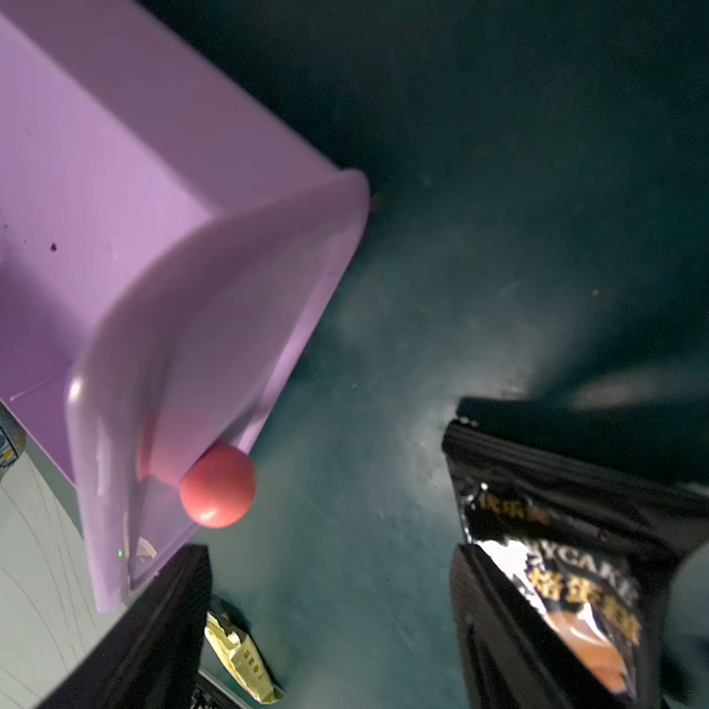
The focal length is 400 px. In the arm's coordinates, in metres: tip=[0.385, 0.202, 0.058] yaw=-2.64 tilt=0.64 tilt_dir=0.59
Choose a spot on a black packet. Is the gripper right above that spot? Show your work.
Black packet: pixel (588, 553)
Spot straight below the gripper: (406, 453)
Gap right in the picture ≈ 0.048 m
Gap up in the picture ≈ 0.013 m, after correcting for the viewing angle (in raw pixels, the point is below the landing spot)
Picture right, in the arm's axes = (cos(yaw), sin(yaw)) = (cos(-2.64), sin(-2.64)) = (-0.877, -0.481)
Picture up, in the arm's axes = (-sin(yaw), cos(yaw)) = (0.481, -0.877)
Move = gap right · picture right + gap up · picture up = 0.048 · (-0.877, -0.481) + 0.013 · (0.481, -0.877) = (-0.036, -0.034) m
Target = tip + move = (0.385, 0.202) + (-0.036, -0.034) = (0.349, 0.168) m
Length of the move = √((-0.036)² + (-0.034)²) = 0.050 m
Lined up (within 0.02 m)? 0.050 ≥ 0.02, so no
